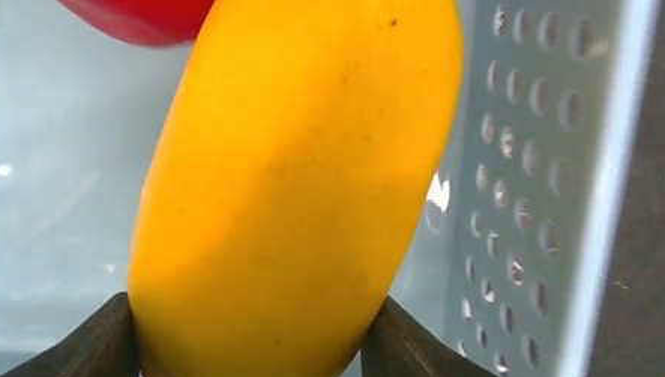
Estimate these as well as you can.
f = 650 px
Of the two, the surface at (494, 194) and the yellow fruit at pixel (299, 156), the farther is the surface at (494, 194).
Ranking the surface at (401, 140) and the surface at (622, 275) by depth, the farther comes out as the surface at (622, 275).
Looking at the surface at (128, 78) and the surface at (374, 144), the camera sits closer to the surface at (374, 144).
